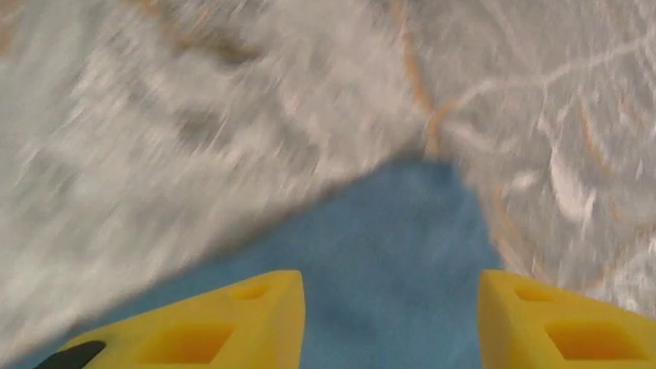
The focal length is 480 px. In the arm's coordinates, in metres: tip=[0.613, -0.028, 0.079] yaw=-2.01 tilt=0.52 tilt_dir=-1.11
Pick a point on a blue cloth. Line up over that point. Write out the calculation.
Blue cloth: pixel (390, 256)
Going straight down, the gripper lands at: (330, 226)
Offset right in the image ≈ 0.019 m
Offset up in the image ≈ -0.012 m
Image right, in the arm's axes = (cos(yaw), sin(yaw)) = (cos(-2.01), sin(-2.01)) = (-0.425, -0.905)
Image up, in the arm's axes = (-sin(yaw), cos(yaw)) = (0.905, -0.425)
Move = offset right · image right + offset up · image up = 0.019 · (-0.425, -0.905) + (-0.012) · (0.905, -0.425) = (-0.019, -0.012) m
New position = tip + move = (0.613, -0.028) + (-0.019, -0.012) = (0.594, -0.040) m
Distance to move = √((-0.019)² + (-0.012)²) = 0.022 m
Lined up already (within 0.02 m)? 0.022 ≥ 0.02, so no
